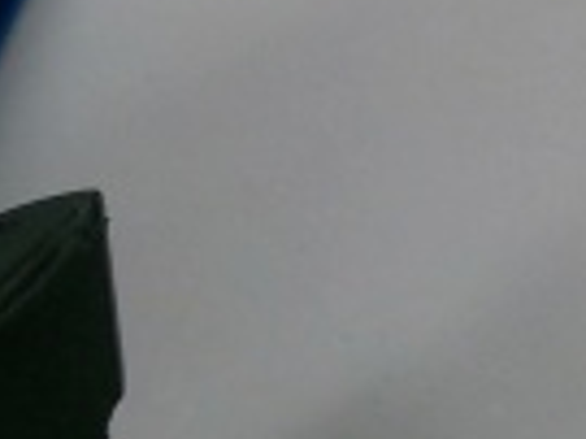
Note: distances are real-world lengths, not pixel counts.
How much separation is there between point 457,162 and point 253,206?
3.9 centimetres

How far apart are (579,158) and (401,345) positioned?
0.173 ft

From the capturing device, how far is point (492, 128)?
17.9 cm

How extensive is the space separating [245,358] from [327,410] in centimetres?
1.6

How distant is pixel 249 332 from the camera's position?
0.157 metres

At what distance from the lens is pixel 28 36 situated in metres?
0.195

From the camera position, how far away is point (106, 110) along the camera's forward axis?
18.4 centimetres

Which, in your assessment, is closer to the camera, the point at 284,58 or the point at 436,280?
the point at 436,280

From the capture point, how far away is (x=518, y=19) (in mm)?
195

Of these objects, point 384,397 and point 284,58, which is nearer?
point 384,397

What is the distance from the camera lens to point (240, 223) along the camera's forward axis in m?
0.169

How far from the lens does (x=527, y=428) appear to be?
146 mm

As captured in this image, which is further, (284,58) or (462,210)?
(284,58)

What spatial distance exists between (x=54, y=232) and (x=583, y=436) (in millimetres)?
93

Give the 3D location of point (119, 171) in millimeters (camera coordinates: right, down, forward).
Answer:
(-30, -9, 176)

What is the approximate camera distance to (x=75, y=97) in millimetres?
186

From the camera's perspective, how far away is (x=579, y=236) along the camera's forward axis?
166 mm

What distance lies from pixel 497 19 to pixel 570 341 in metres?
0.076

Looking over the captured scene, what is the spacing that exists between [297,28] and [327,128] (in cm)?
2.7

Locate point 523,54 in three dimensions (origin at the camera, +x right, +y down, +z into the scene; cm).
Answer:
(4.8, -3.4, 19.0)

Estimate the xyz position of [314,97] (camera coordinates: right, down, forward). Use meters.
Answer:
(0.005, -0.024, 0.185)
